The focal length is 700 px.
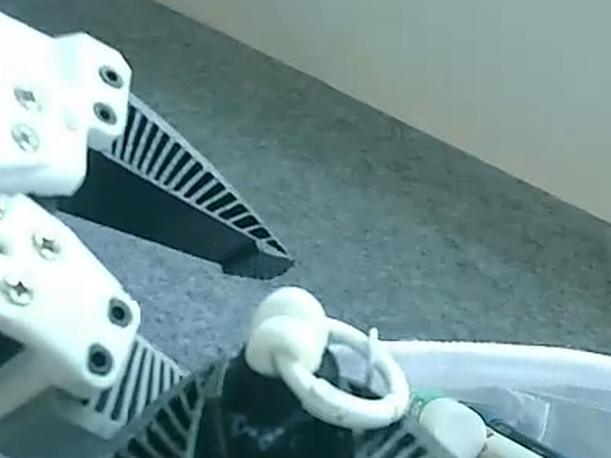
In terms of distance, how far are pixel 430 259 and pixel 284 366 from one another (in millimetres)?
342

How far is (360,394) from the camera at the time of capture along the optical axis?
0.123 m

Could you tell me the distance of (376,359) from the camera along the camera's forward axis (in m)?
0.131

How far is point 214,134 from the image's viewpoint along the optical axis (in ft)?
1.712

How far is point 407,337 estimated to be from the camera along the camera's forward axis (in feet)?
1.273

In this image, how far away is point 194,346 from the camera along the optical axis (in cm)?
35.6

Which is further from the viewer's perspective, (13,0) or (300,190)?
(13,0)

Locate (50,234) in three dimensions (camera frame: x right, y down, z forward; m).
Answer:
(-0.047, 0.001, 0.131)

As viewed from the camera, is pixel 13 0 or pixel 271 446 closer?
pixel 271 446

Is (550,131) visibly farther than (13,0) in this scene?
No

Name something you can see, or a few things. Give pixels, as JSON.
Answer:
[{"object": "white ring", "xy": [326, 368]}]

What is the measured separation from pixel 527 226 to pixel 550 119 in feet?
0.262

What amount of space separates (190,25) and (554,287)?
0.412 m

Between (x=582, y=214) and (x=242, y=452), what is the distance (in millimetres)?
461

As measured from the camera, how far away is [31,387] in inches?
5.04

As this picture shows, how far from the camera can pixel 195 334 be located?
363 millimetres

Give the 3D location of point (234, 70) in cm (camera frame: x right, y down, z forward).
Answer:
(-6.1, -13.6, 60.9)

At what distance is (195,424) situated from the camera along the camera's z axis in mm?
111
